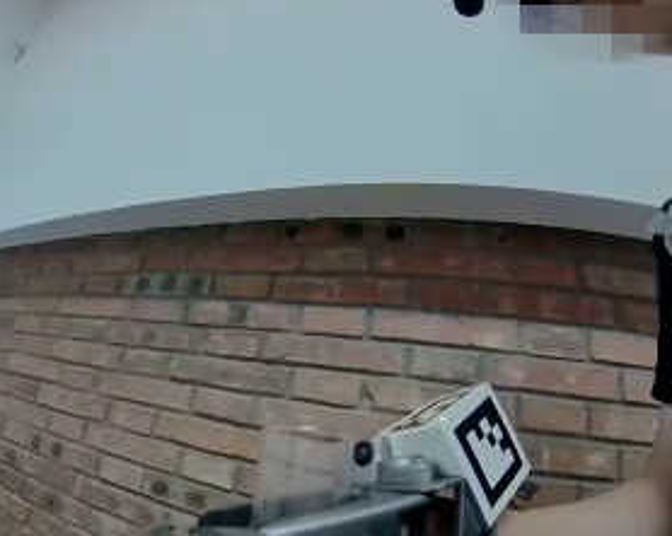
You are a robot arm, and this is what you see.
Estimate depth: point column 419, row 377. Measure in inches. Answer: 23
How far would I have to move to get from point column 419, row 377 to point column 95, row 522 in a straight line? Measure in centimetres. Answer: 67
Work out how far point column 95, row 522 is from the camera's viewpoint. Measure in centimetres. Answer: 48
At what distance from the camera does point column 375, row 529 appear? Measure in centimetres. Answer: 15
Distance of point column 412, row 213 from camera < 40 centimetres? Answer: No.
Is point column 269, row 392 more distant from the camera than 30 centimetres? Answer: Yes.
